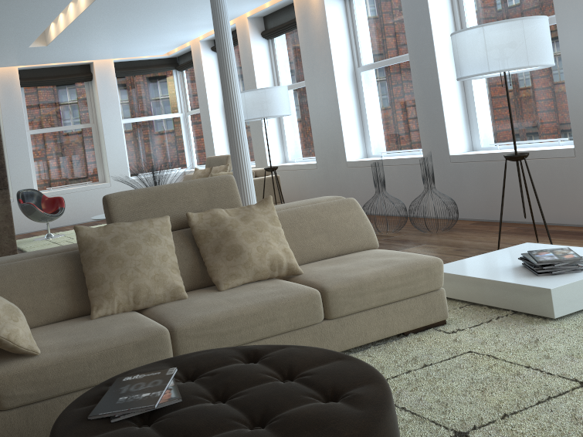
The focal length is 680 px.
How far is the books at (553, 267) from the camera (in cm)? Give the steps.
Endpoints: (532, 269), (582, 265)
Physical size ≈ 29.2 cm
Apparent size = √((582 - 532)² + (269 - 265)²) = 50 px
Distance from the camera = focal length × physical size / apparent size = 680 × 29.2 / 50 = 397.1 cm
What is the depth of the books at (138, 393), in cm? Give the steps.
Endpoints: (88, 418), (176, 368)
Physical size ≈ 32.6 cm
Apparent size = √((176 - 88)² + (418 - 368)²) = 101 px
Distance from the camera = focal length × physical size / apparent size = 680 × 32.6 / 101 = 219.5 cm
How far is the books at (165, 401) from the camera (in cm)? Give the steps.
Endpoints: (110, 419), (179, 391)
Physical size ≈ 23.9 cm
Apparent size = √((179 - 110)² + (419 - 391)²) = 74 px
Distance from the camera = focal length × physical size / apparent size = 680 × 23.9 / 74 = 219.6 cm
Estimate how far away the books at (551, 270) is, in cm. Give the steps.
Endpoints: (523, 266), (582, 267)
Physical size ≈ 36.3 cm
Apparent size = √((582 - 523)² + (267 - 266)²) = 59 px
Distance from the camera = focal length × physical size / apparent size = 680 × 36.3 / 59 = 418.4 cm
